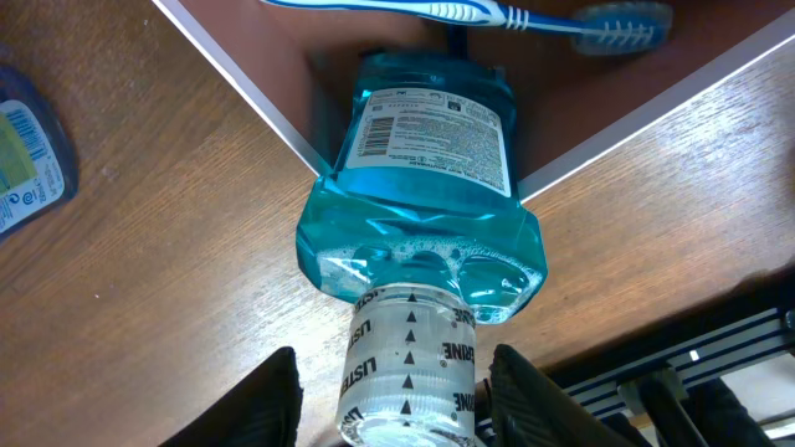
Would a 6 centimetres advance of the TCP along its approach vector fall short of the blue-and-white toothbrush near [614, 29]? Yes or no?
Yes.
how far sideways is the teal mouthwash bottle near [417, 236] from the tool tip
Right by 0.6 centimetres.
Should the hand be moved left or right to match up with the blue mouthwash bottle near [37, 155]?
Left.
How far apart sideways are the gripper tips and the blue-and-white toothbrush near [614, 29], and in what direction?
Right by 8.9 centimetres.
how far do the fingers have to go forward to get to the blue mouthwash bottle near [37, 155]
13.9 centimetres.
How far back from the lens is the teal mouthwash bottle near [417, 236]?
11.0 centimetres.
Which vertical adjustment, up or down in the camera picture, aims the jaws straight at the blue mouthwash bottle near [37, 155]?
Up.
